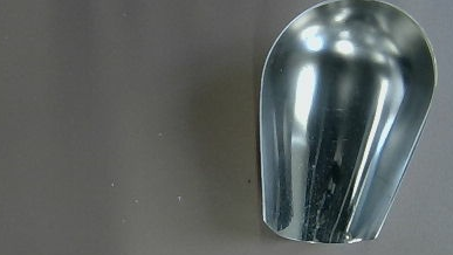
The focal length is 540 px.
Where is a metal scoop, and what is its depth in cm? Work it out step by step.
Pixel: (350, 74)
Edges: (275, 41), (432, 93)
Span in the image = √((432 − 275)² + (93 − 41)²) = 165 px
Real span ≈ 9.3 cm
Distance from the camera = focal length × real span / span in the image = 540 × 9.3 / 165 = 30.4 cm
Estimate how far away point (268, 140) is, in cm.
32.4
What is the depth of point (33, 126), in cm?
34.1
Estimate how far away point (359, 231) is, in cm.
33.2
